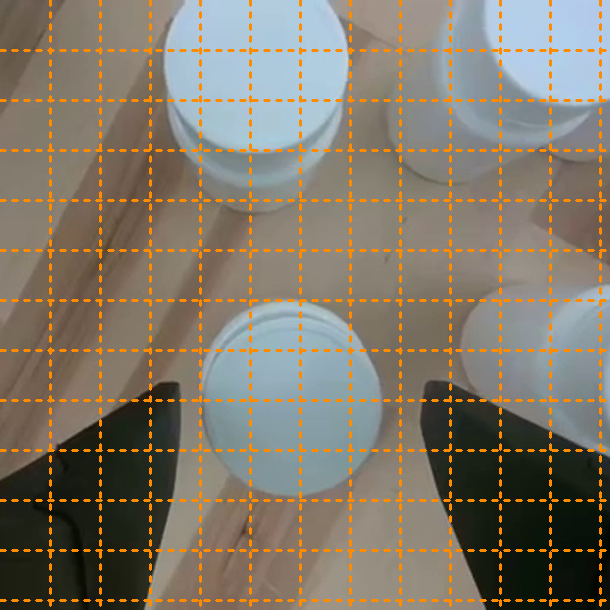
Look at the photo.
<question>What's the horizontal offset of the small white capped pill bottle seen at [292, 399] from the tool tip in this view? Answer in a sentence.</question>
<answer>The side offset from the fingertips to the small white capped pill bottle seen at [292, 399] works out to 0.1 in left.</answer>
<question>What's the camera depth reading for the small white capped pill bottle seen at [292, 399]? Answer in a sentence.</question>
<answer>The small white capped pill bottle seen at [292, 399] sits 4.2 in from the camera.</answer>
